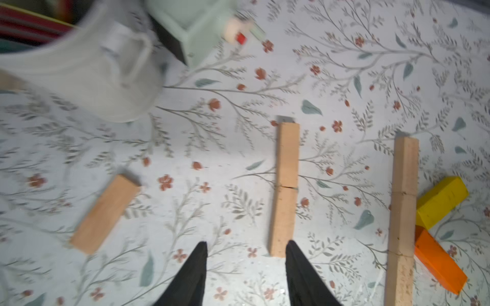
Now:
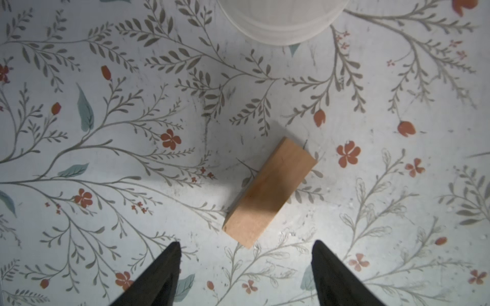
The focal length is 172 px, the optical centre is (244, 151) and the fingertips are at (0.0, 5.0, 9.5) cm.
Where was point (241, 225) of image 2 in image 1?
[83, 238]
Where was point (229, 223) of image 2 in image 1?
[73, 237]
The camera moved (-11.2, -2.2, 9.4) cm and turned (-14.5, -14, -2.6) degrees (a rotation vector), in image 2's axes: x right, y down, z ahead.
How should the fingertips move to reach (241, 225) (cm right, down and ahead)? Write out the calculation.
Same point in image 1: (83, 238)
Lens distortion: small
Corrected for the turn = (83, 238) rotated by (14.5, 14, 2.6) degrees = (154, 175)
Parallax in x = 154 − 241 = -87 px
Pixels from centre = 154 − 244 = -90 px
Depth = (focal length × move right − pixels from centre × move ahead) ÷ parallax = (172 × (-11.2) − (-90) × 9.4) ÷ (-87) = (-1926.4 − (-846)) ÷ (-87) = -1080.4 ÷ (-87) = 12.4 cm
Right of the camera ≈ -0.3 cm
Down from the camera ≈ 5.0 cm
Offset = (right, down, depth) − fingertips = (-0.3, 5.0, 12.4) − (0.0, 5.0, 9.5) = (-0.3, 0.0, 2.9) cm
Between the fingers? no
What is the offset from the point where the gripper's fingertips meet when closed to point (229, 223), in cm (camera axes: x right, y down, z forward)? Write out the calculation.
Same point in image 1: (73, 237)
Lens distortion: small
Corrected for the turn = (73, 237) rotated by (14.5, 14, 2.6) degrees = (148, 173)
Parallax in x = 148 − 229 = -81 px
Pixels from centre = 148 − 244 = -96 px
Depth = (focal length × move right − pixels from centre × move ahead) ÷ parallax = (172 × (-11.2) − (-96) × 9.4) ÷ (-81) = (-1926.4 − (-902.4)) ÷ (-81) = -1024 ÷ (-81) = 12.6 cm
Right of the camera ≈ -1.1 cm
Down from the camera ≈ 5.0 cm
Offset = (right, down, depth) − fingertips = (-1.1, 5.0, 12.6) − (0.0, 5.0, 9.5) = (-1.1, 0.0, 3.1) cm
Between the fingers? no
